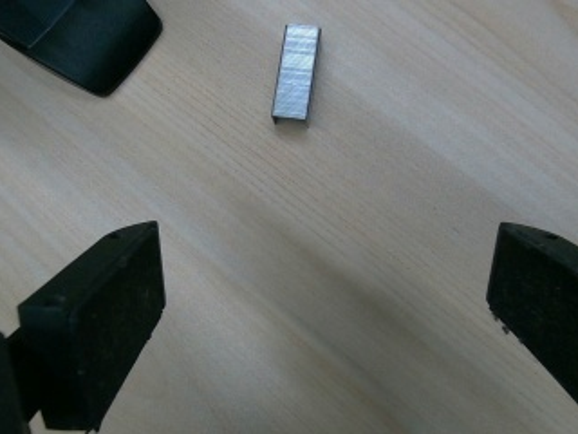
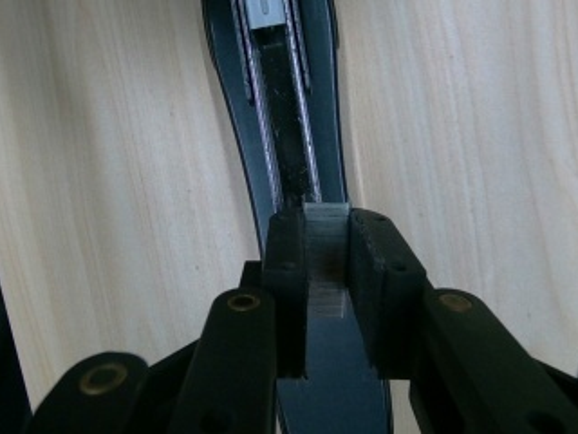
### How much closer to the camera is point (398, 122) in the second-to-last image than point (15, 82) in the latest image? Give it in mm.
36 mm.

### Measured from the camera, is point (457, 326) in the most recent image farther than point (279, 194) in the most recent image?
No.

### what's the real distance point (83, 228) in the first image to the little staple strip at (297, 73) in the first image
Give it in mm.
~98 mm.

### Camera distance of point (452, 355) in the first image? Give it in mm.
~132 mm.

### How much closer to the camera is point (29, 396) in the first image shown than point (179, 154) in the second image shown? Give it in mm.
113 mm.

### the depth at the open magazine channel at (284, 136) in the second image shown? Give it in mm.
~132 mm.

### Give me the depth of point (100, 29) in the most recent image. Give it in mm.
~172 mm.

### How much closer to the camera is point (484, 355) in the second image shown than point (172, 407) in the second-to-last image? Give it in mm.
82 mm.

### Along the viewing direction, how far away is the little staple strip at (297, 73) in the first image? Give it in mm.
~135 mm.

